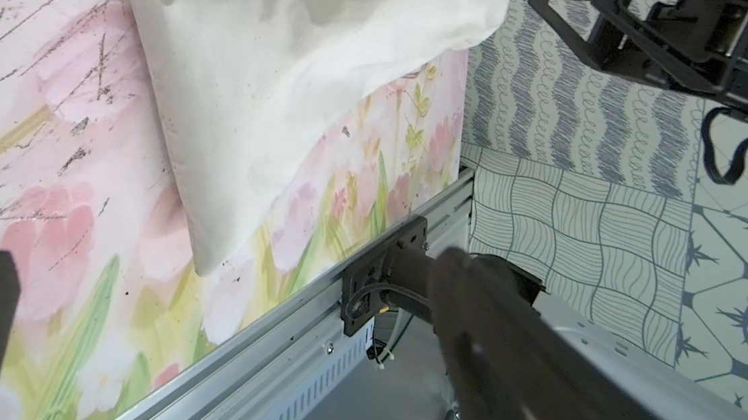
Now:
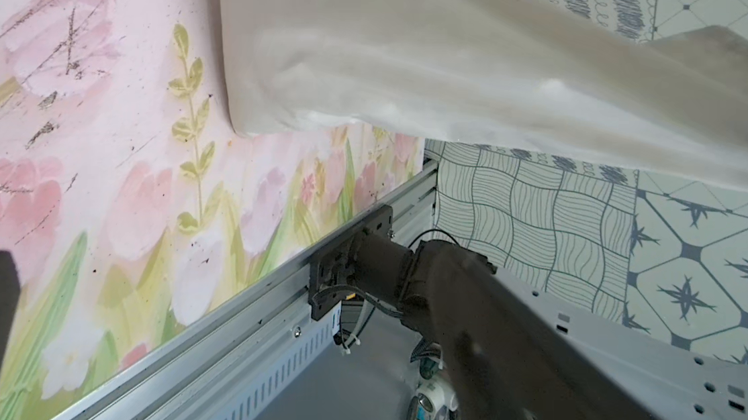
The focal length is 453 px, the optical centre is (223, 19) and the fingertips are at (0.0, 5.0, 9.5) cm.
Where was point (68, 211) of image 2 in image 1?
[101, 235]
